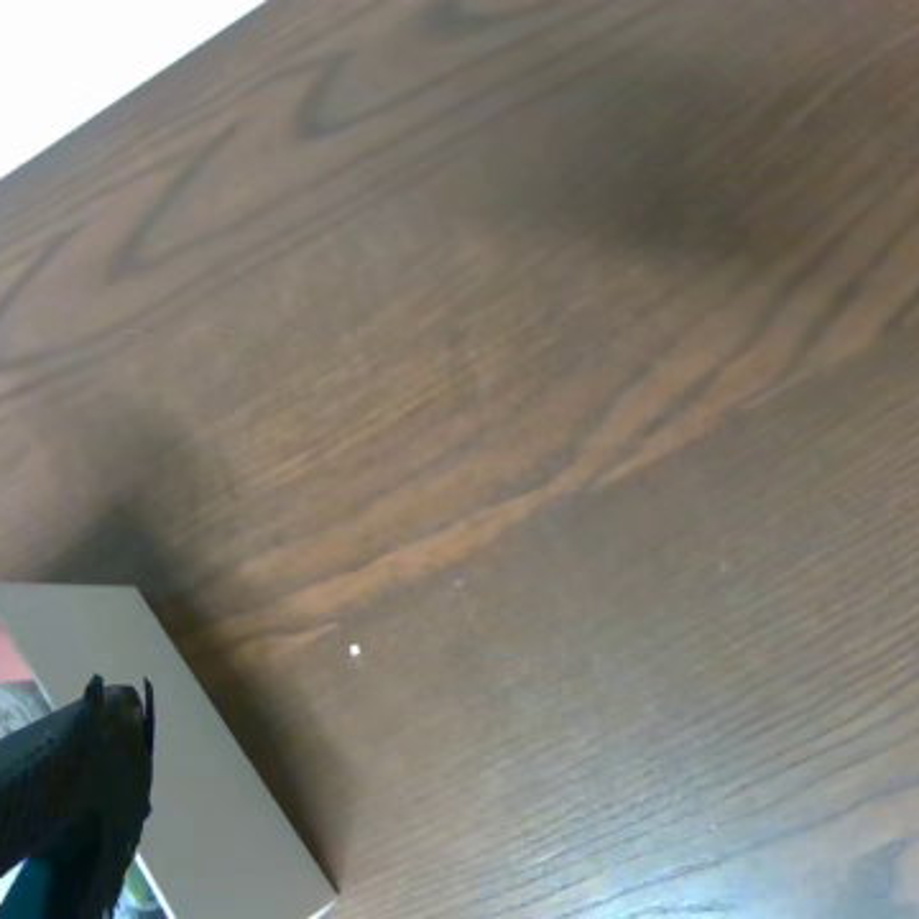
<question>How much left-right adjustment before the fingers are lined up with the box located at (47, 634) (cm)?</question>
<answer>21.9 centimeters left</answer>
<question>If we only count the gripper's forward direction, how far is the box from the fingertips (cm)?</question>
<answer>21.6 centimeters</answer>
